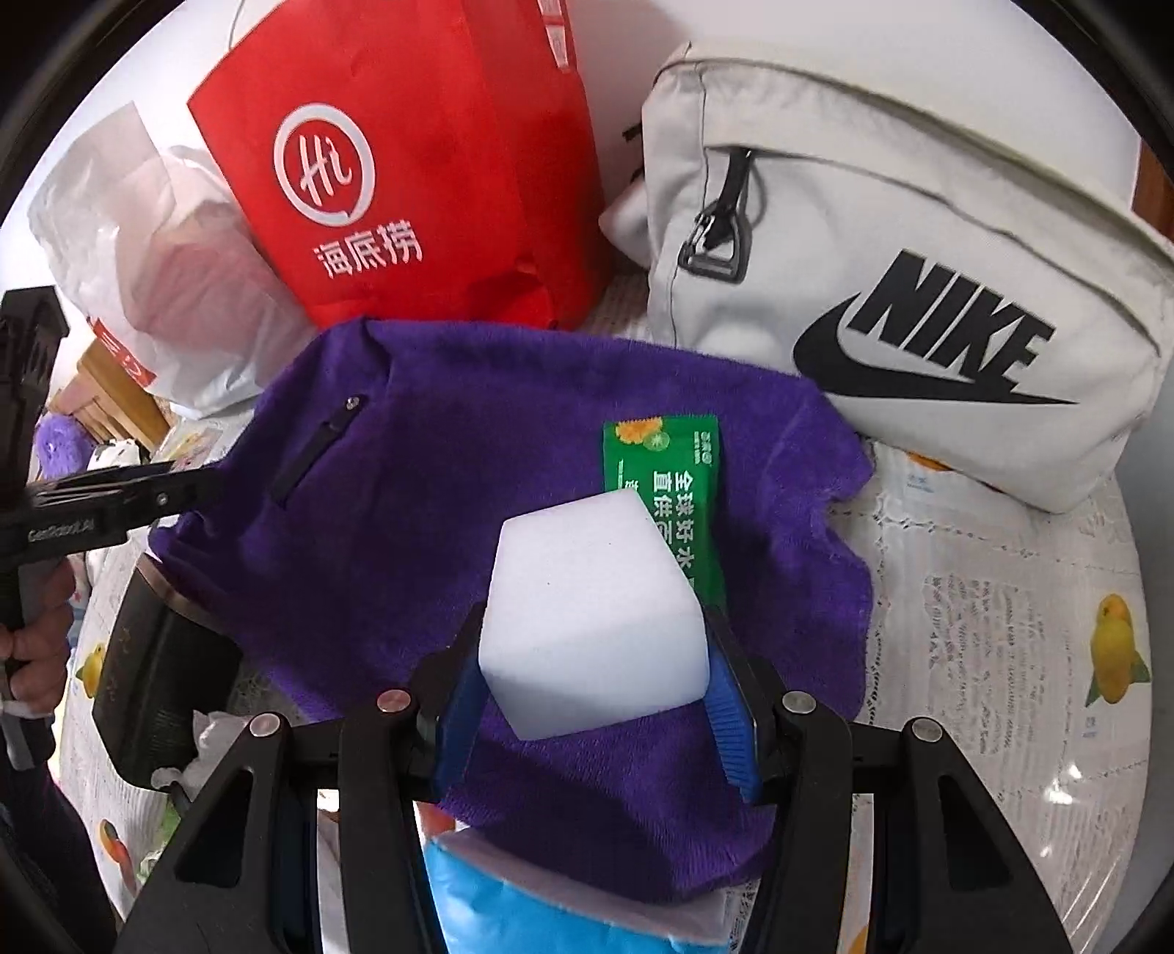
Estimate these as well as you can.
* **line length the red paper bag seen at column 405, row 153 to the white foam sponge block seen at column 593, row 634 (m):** 0.23
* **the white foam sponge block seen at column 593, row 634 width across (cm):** 5
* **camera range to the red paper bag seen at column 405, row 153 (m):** 0.16
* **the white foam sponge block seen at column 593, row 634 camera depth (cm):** 9
